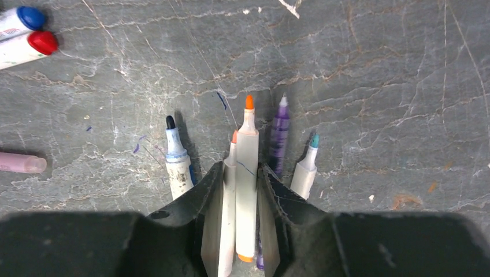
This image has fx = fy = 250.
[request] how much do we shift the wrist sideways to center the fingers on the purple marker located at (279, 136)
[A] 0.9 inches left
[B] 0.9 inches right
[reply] B
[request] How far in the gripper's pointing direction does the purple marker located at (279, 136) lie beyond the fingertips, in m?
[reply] 0.013 meters
